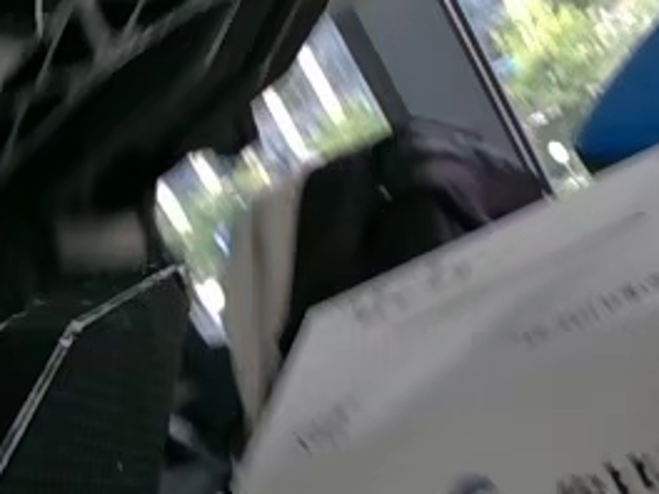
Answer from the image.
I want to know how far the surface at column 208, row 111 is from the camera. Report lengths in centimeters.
14.2 centimeters.
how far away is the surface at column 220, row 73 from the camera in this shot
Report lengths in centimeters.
13.5 centimeters.
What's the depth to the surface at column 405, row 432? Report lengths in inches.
10.0 inches.
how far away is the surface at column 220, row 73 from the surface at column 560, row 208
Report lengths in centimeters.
21.3 centimeters.
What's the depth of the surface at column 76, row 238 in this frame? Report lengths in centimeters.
16.6 centimeters.
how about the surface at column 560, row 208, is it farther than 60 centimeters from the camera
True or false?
False.
